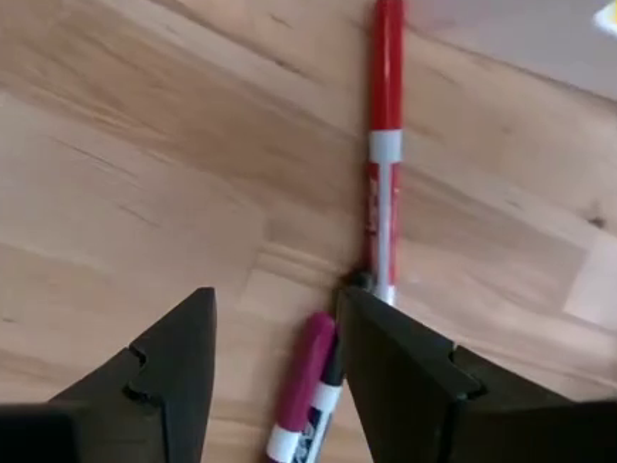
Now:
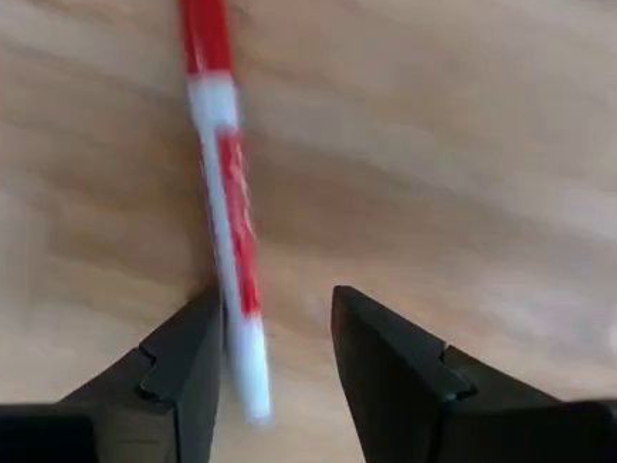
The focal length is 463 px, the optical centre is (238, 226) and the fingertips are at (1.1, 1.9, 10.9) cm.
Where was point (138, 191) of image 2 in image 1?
[325, 199]
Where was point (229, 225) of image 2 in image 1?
[389, 225]
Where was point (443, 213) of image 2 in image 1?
[486, 219]
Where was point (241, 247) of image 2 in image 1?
[392, 238]
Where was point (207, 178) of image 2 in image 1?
[379, 195]
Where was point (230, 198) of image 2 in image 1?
[392, 208]
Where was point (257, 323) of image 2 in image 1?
[392, 289]
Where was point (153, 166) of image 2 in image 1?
[337, 183]
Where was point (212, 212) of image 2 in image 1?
[378, 216]
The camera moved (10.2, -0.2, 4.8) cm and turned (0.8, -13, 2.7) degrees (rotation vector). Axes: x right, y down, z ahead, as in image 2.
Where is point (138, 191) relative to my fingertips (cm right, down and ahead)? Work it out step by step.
Match in image 1: (325, 199)
Lens distortion: small
Corrected for the turn = (325, 199) rotated by (-0.8, 13, -2.7) degrees = (439, 197)
Parallax in x = 439 - 138 = 301 px
Pixels from centre = 439 - 238 = 201 px
Depth = (focal length * move right - pixels from centre * move ahead) / parallax = (463 * 10.2 - 201 * 4.8) / 301 = (4722.6 - 964.8) / 301 = 3757.8 / 301 = 12.5 cm
Right of the camera = (x - centre x) * depth / focal length = (138 - 238) * 12.5 / 463 = -2.7 cm
Down from the camera = (y - centre y) * depth / focal length = (191 - 226) * 12.5 / 463 = -0.9 cm
From the fingertips = (right, down, depth) - fingertips = (-2.7, -0.9, 12.5) - (1.1, 1.9, 10.9) = (-3.8, -2.8, 1.6) cm
Would closing now pinch that exact spot? no
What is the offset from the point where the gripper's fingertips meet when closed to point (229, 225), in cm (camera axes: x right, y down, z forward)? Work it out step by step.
Match in image 1: (389, 225)
Lens distortion: small
Corrected for the turn = (389, 225) rotated by (-0.8, 13, -2.7) degrees = (517, 221)
Parallax in x = 517 - 229 = 288 px
Pixels from centre = 517 - 238 = 279 px
Depth = (focal length * move right - pixels from centre * move ahead) / parallax = (463 * 10.2 - 279 * 4.8) / 288 = (4722.6 - 1339.2) / 288 = 3383.4 / 288 = 11.7 cm
Right of the camera = (x - centre x) * depth / focal length = (229 - 238) * 11.7 / 463 = -0.2 cm
Down from the camera = (y - centre y) * depth / focal length = (225 - 226) * 11.7 / 463 = 0.0 cm
From the fingertips = (right, down, depth) - fingertips = (-0.2, 0.0, 11.7) - (1.1, 1.9, 10.9) = (-1.3, -1.9, 0.8) cm
Would closing now pinch that exact spot? maybe
